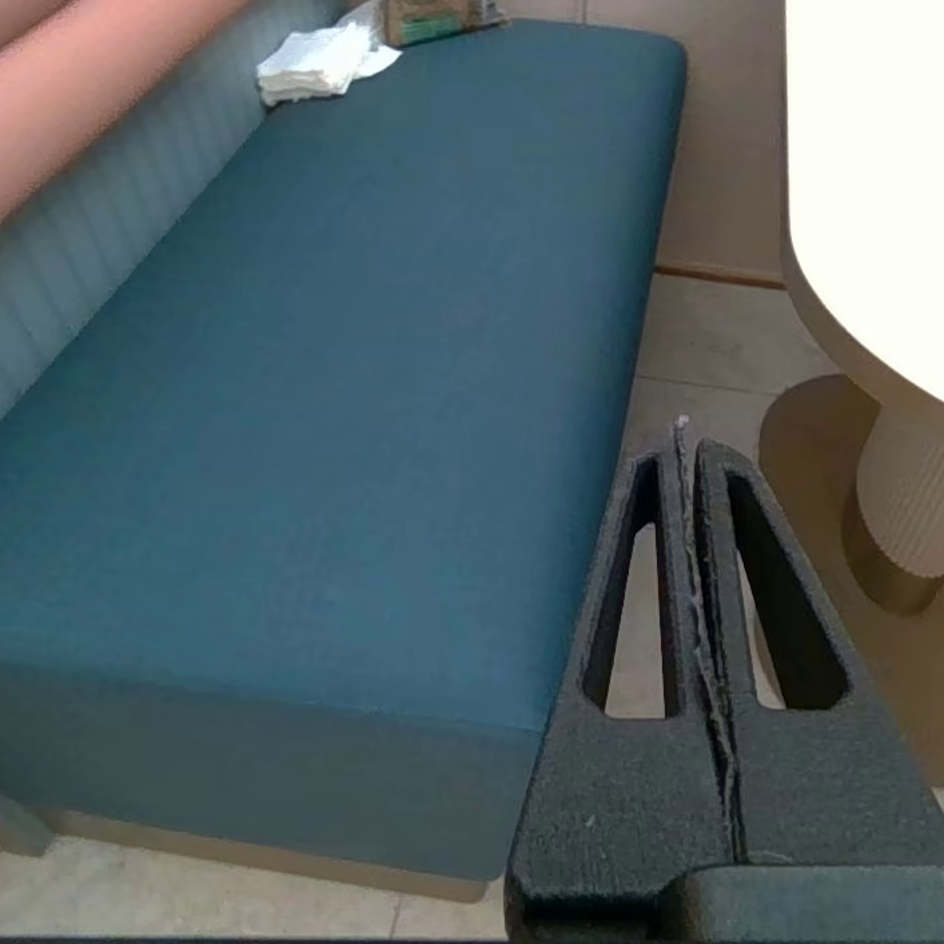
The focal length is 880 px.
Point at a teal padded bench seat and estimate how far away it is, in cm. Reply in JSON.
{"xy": [210, 612], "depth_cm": 61.6}
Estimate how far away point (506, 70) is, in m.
1.220
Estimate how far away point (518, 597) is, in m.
0.638
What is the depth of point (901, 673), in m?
1.147
